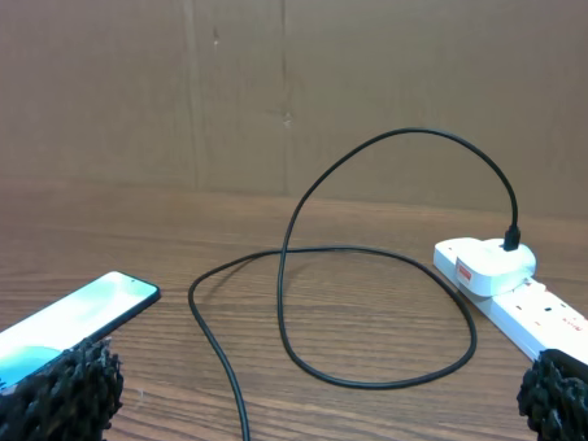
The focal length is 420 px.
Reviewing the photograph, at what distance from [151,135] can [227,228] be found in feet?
0.75

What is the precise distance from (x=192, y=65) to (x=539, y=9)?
1.517 feet

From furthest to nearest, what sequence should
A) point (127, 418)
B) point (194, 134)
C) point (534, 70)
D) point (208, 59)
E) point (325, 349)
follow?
point (194, 134) → point (208, 59) → point (534, 70) → point (325, 349) → point (127, 418)

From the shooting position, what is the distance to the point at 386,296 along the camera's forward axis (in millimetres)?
417

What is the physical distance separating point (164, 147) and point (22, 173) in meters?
0.28

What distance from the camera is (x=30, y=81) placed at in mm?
692

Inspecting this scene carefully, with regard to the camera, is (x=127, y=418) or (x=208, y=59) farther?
(x=208, y=59)

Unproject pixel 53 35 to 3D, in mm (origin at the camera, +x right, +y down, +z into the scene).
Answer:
(-355, -275, 651)

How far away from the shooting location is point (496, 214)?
0.57 m

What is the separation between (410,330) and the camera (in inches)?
14.63

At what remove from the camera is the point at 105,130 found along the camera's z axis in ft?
2.28

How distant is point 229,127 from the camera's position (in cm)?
64.0

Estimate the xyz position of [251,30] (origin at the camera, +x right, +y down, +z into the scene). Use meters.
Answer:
(-0.057, -0.259, 0.576)

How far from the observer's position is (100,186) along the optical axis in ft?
2.36

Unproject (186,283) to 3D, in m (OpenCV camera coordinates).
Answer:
(-0.112, 0.066, 0.454)

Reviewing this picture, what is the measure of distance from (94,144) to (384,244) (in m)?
0.50

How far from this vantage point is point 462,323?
14.76 inches

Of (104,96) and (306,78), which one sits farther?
(104,96)

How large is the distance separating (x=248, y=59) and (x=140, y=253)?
300mm

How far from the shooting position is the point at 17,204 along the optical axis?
661 millimetres

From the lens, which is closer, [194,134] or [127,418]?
[127,418]

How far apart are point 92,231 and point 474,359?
48.0 cm

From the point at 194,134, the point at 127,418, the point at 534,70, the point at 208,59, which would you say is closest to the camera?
the point at 127,418
